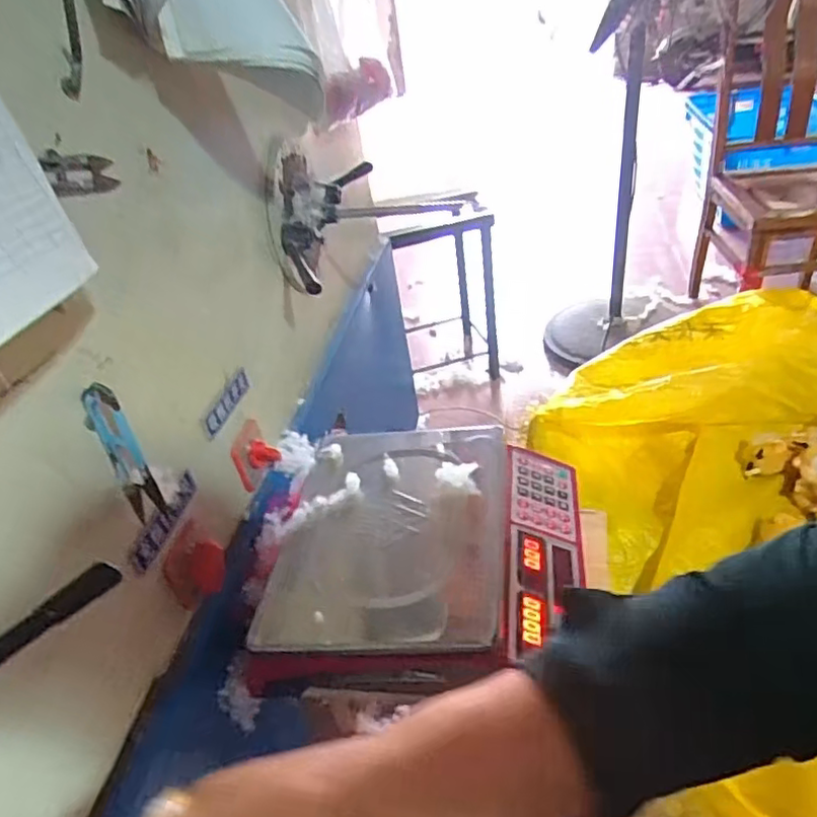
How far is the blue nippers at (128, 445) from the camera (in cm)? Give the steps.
Endpoints: (95, 382), (161, 513)
Real span ~ 10.9 cm
Apparent span = sqrt((161 - 95)**2 + (513 - 382)**2) = 147 px
Focal length ~ 640 px
Depth = focal length * real span / apparent span = 640 * 10.9 / 147 = 47.5 cm
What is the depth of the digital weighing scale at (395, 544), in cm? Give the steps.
Endpoints: (266, 584), (587, 584)
Real span ~ 34.2 cm
Apparent span = 587 - 266 = 321 px
Depth = focal length * real span / apparent span = 640 * 34.2 / 321 = 68.2 cm
